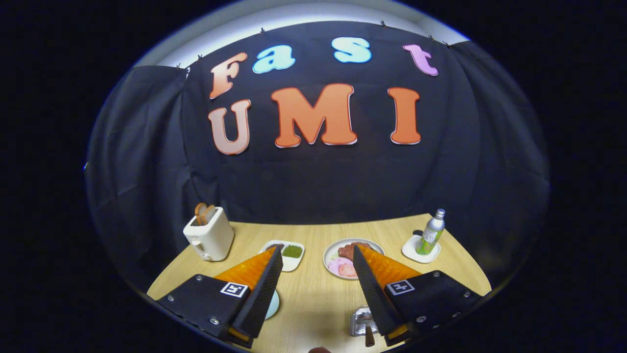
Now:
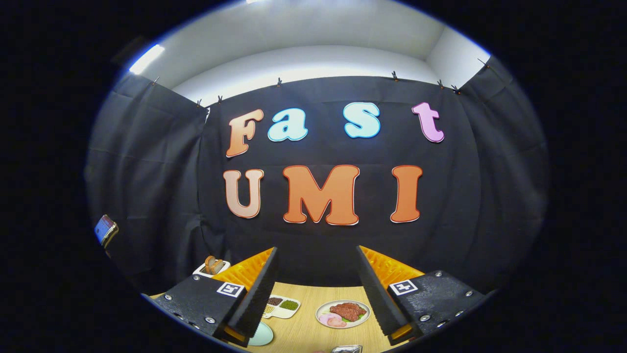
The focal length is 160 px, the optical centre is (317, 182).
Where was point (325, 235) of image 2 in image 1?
[322, 158]
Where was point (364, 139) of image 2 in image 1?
[355, 64]
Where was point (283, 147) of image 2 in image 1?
[270, 77]
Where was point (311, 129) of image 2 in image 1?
[298, 58]
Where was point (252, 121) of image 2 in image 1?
[235, 63]
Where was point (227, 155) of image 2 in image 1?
[211, 97]
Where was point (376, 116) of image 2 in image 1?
[366, 48]
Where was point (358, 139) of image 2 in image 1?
[349, 64]
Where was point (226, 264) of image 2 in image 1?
[218, 210]
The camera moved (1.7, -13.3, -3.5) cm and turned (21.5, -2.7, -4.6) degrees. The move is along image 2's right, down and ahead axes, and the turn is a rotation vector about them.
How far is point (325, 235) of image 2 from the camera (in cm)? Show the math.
Same point in image 1: (322, 158)
Lens distortion: too large to triangulate
Estimated depth ~ 73.7 cm
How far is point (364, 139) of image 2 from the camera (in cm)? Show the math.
Same point in image 1: (355, 64)
Lens distortion: too large to triangulate
Estimated depth ~ 72.4 cm
